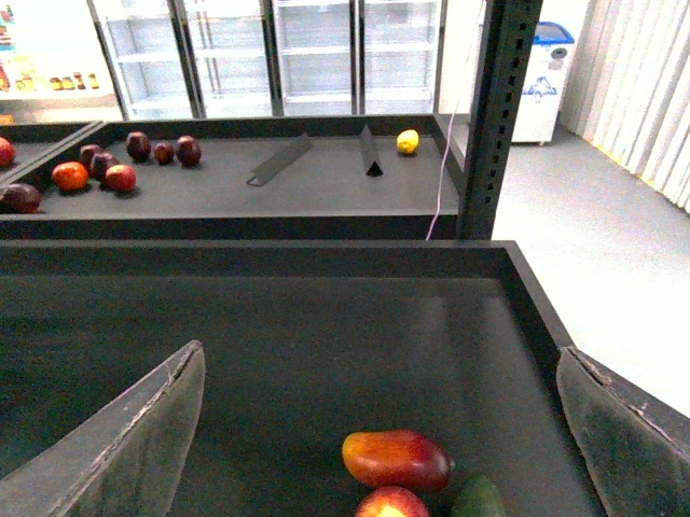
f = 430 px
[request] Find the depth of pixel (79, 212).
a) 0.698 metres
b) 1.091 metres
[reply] b)
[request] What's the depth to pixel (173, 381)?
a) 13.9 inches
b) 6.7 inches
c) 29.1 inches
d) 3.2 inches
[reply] d)
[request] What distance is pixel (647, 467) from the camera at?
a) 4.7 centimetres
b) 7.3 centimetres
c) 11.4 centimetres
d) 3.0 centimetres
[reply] b)
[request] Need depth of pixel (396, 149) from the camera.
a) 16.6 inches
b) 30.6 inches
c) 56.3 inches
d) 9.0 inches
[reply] c)
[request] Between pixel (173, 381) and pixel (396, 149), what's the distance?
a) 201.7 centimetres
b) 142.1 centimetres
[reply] b)
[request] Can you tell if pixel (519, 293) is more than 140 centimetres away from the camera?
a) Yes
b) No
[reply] b)
